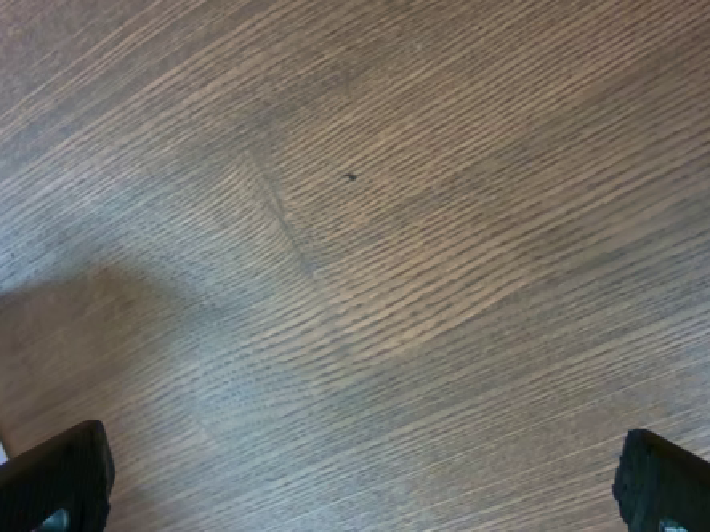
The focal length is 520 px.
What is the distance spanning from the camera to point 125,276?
225 mm

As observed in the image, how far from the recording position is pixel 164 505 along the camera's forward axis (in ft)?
0.77

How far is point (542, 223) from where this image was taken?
7.45 inches

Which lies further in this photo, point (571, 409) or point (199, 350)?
point (199, 350)

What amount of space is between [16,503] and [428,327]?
0.497 feet

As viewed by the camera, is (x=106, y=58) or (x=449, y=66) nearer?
(x=449, y=66)

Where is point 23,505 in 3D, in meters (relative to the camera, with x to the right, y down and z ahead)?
(-0.044, 0.032, 0.070)

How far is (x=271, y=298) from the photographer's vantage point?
21.3 cm

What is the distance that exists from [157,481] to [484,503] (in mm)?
141

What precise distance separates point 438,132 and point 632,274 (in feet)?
0.29

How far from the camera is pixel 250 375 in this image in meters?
0.22

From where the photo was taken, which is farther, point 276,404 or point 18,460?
point 276,404

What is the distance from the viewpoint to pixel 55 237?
9.04 inches

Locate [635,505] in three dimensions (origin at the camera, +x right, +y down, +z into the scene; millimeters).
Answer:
(49, 42, 89)

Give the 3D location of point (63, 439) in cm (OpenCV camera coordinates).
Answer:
(-4.5, 2.7, 8.3)

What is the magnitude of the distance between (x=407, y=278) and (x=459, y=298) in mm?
21

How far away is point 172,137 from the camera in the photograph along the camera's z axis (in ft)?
0.70

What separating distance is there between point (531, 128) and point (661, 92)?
0.05 metres

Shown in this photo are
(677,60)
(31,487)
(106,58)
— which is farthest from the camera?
(106,58)

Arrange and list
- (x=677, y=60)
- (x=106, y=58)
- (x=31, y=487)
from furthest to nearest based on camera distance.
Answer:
(x=106, y=58)
(x=677, y=60)
(x=31, y=487)

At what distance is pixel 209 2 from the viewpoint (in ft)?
0.67

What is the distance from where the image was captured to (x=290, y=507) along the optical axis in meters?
0.22

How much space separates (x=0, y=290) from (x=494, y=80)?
0.756 ft
